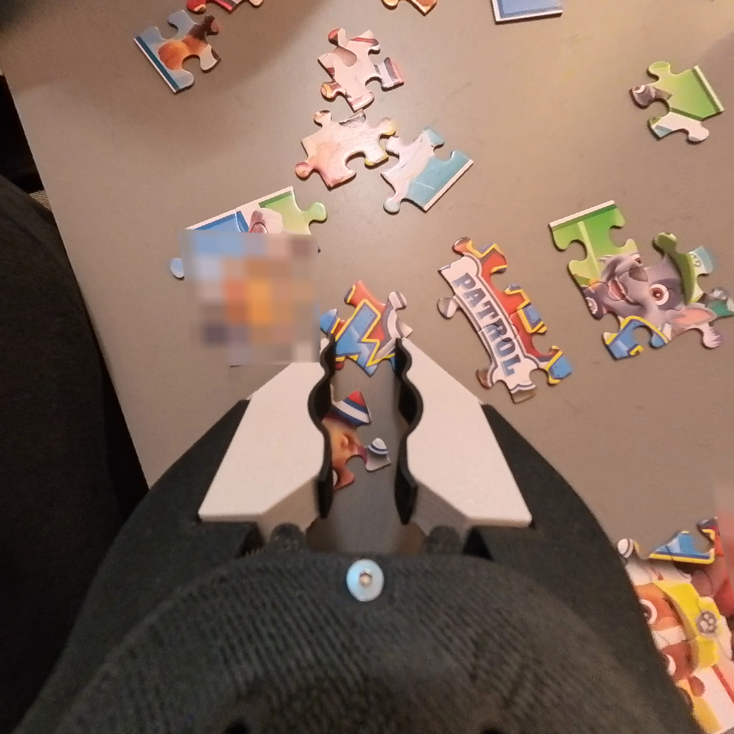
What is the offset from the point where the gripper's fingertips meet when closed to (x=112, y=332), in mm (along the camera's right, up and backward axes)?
(-130, 3, -5)

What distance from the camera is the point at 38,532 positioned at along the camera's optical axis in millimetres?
118

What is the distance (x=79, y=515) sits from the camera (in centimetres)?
13.2

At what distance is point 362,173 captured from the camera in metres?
0.167

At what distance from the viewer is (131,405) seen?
0.154 metres

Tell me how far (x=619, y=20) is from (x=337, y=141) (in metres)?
0.175

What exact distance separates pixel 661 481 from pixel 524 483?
0.437 ft

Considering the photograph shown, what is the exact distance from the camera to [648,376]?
153mm

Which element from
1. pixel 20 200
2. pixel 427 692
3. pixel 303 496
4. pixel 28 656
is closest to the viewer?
pixel 427 692

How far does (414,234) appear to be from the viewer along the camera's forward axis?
16.3 centimetres

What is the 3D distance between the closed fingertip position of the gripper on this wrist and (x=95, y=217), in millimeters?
159

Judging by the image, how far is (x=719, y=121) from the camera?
16.7 centimetres

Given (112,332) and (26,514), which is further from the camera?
(112,332)

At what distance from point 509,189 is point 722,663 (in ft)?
0.798

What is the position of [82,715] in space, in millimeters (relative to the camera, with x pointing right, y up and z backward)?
(-35, -43, -38)

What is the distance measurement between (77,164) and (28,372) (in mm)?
121

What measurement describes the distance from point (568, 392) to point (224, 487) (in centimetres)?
15.7

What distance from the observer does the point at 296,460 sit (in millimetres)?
75

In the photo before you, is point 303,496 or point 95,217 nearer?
point 303,496

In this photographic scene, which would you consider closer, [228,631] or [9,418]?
[228,631]

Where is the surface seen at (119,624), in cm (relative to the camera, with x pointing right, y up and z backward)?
(-3.9, -4.0, -4.8)

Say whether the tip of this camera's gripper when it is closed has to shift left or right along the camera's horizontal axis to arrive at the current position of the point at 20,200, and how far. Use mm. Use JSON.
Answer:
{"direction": "left", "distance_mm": 177}

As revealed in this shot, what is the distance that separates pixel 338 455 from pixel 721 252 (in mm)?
223

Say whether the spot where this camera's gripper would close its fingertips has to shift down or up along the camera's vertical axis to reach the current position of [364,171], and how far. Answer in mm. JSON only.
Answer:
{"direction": "up", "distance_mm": 92}

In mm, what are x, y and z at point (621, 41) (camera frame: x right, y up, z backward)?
(142, 182, -172)

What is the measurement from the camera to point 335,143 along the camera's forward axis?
0.547ft

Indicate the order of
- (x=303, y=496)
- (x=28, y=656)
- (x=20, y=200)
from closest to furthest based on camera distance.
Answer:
(x=303, y=496) < (x=28, y=656) < (x=20, y=200)
